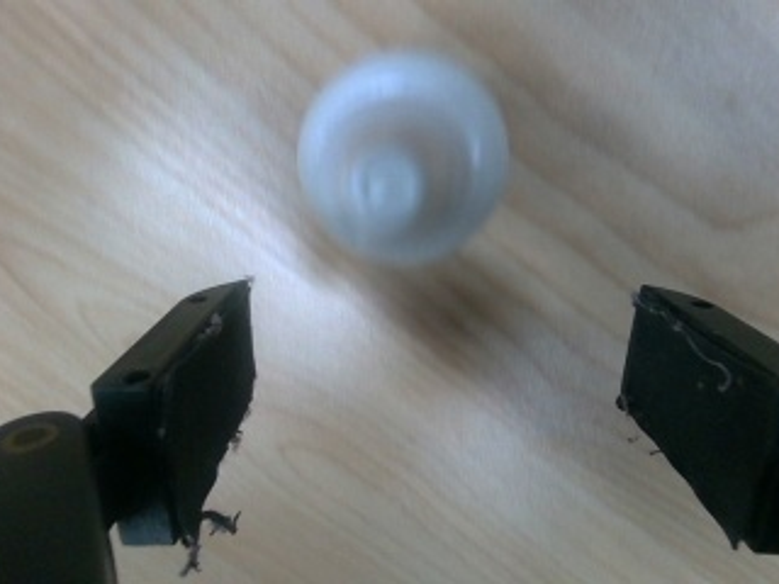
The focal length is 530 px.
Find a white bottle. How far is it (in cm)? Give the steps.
Pixel: (402, 149)
Opposite edges: (322, 220), (486, 93)
Size in pixels = √((486 − 322)² + (220 − 93)²) = 207 px
Physical size ≈ 4.8 cm
Depth = focal length × physical size / size in pixels = 530 × 4.8 / 207 = 12.3 cm
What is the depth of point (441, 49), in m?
0.117
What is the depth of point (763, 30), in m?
0.111
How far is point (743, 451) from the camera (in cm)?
7.1
